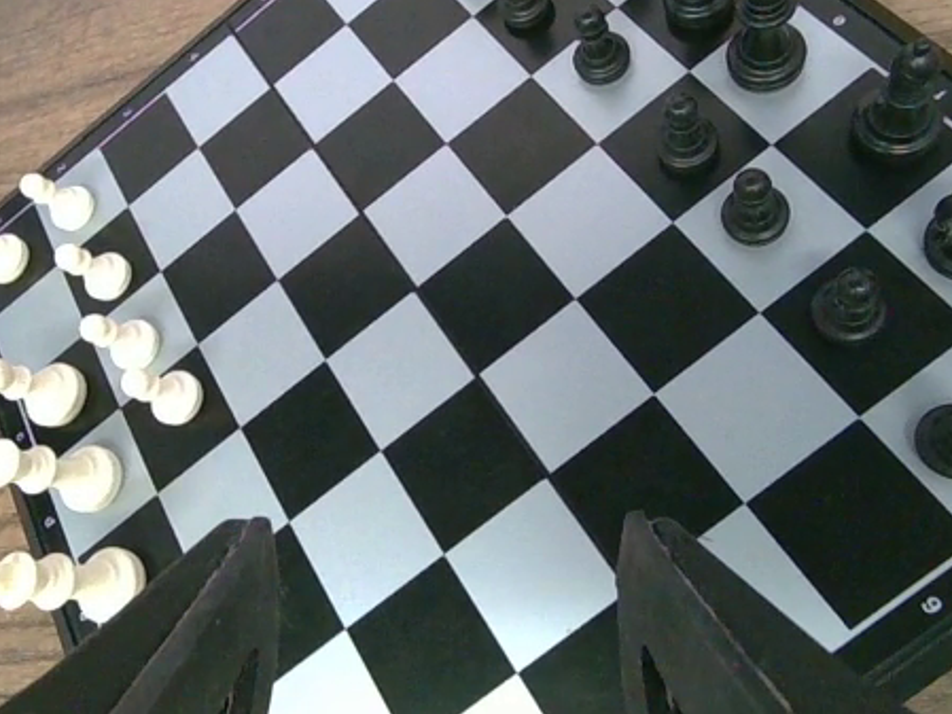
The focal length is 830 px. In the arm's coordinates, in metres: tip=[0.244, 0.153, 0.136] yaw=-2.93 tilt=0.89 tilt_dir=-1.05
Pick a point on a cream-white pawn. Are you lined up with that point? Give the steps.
Cream-white pawn: pixel (1, 257)
Going straight down, the gripper lands at: (614, 595)
Offset right in the picture ~ -0.198 m
Offset up in the picture ~ 0.109 m
Picture right, in the arm's axes = (cos(yaw), sin(yaw)) = (cos(-2.93), sin(-2.93)) = (-0.978, -0.210)
Picture up, in the arm's axes = (-sin(yaw), cos(yaw)) = (0.210, -0.978)
Move = offset right * picture right + offset up * picture up = -0.198 * (-0.978, -0.210) + 0.109 * (0.210, -0.978) = (0.217, -0.065) m
New position = tip + move = (0.244, 0.153) + (0.217, -0.065) = (0.461, 0.088) m
Distance to move = sqrt(0.217**2 + (-0.065)**2) = 0.227 m
Lined up (within 0.02 m)? 0.227 >= 0.02, so no
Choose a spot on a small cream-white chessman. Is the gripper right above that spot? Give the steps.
Small cream-white chessman: pixel (51, 390)
Going straight down, the gripper lands at: (614, 595)
Offset right in the picture ~ -0.162 m
Offset up in the picture ~ 0.058 m
Picture right, in the arm's axes = (cos(yaw), sin(yaw)) = (cos(-2.93), sin(-2.93)) = (-0.978, -0.210)
Picture up, in the arm's axes = (-sin(yaw), cos(yaw)) = (0.210, -0.978)
Move = offset right * picture right + offset up * picture up = -0.162 * (-0.978, -0.210) + 0.058 * (0.210, -0.978) = (0.171, -0.023) m
New position = tip + move = (0.244, 0.153) + (0.171, -0.023) = (0.415, 0.130) m
Distance to move = sqrt(0.171**2 + (-0.023)**2) = 0.173 m
Lined up (within 0.02 m)? 0.173 >= 0.02, so no
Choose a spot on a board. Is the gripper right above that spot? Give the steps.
Board: pixel (476, 337)
Going straight down, the gripper lands at: (614, 595)
Offset right in the picture ~ -0.031 m
Offset up in the picture ~ 0.064 m
Picture right, in the arm's axes = (cos(yaw), sin(yaw)) = (cos(-2.93), sin(-2.93)) = (-0.978, -0.210)
Picture up, in the arm's axes = (-sin(yaw), cos(yaw)) = (0.210, -0.978)
Move = offset right * picture right + offset up * picture up = -0.031 * (-0.978, -0.210) + 0.064 * (0.210, -0.978) = (0.044, -0.056) m
New position = tip + move = (0.244, 0.153) + (0.044, -0.056) = (0.288, 0.097) m
Distance to move = sqrt(0.044**2 + (-0.056)**2) = 0.071 m
Lined up (within 0.02 m)? 0.071 >= 0.02, so no
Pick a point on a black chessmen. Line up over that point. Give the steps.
Black chessmen: pixel (768, 49)
Going straight down, the gripper lands at: (614, 595)
Offset right in the picture ~ 0.052 m
Offset up in the picture ~ 0.126 m
Picture right, in the arm's axes = (cos(yaw), sin(yaw)) = (cos(-2.93), sin(-2.93)) = (-0.978, -0.210)
Picture up, in the arm's axes = (-sin(yaw), cos(yaw)) = (0.210, -0.978)
Move = offset right * picture right + offset up * picture up = 0.052 * (-0.978, -0.210) + 0.126 * (0.210, -0.978) = (-0.024, -0.134) m
New position = tip + move = (0.244, 0.153) + (-0.024, -0.134) = (0.220, 0.019) m
Distance to move = sqrt((-0.024)**2 + (-0.134)**2) = 0.136 m
Lined up to begin with (within 0.02 m)? 0.136 >= 0.02, so no
